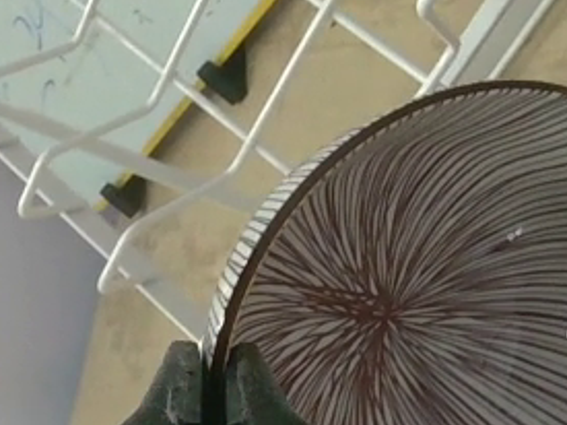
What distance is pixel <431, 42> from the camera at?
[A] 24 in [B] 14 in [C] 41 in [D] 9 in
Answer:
[B]
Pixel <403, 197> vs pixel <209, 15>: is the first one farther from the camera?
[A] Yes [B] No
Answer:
[B]
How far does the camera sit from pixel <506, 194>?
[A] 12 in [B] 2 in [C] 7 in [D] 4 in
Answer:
[C]
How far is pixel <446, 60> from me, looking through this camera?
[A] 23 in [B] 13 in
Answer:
[B]
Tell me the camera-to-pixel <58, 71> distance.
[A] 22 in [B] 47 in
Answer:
[A]
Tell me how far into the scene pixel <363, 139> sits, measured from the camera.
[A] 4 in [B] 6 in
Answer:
[B]
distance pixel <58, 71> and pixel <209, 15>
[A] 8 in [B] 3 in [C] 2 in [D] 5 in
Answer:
[D]
